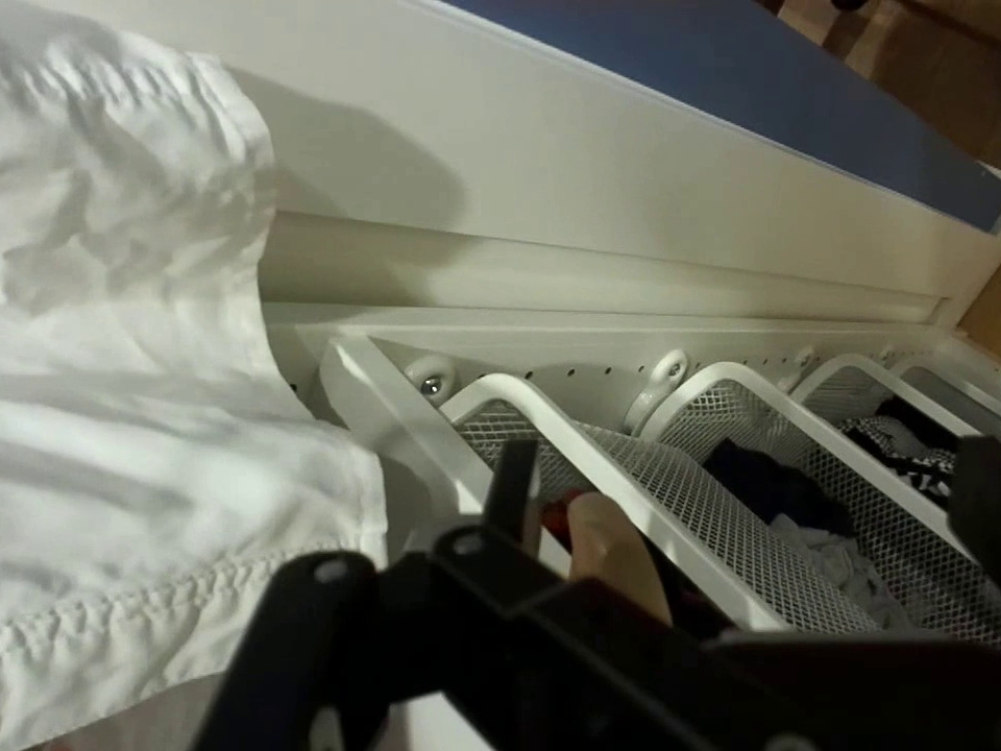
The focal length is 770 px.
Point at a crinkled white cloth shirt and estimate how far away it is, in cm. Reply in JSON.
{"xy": [141, 473], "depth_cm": 18.1}
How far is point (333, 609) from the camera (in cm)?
9.5
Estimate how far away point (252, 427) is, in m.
0.20
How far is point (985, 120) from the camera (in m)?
1.03
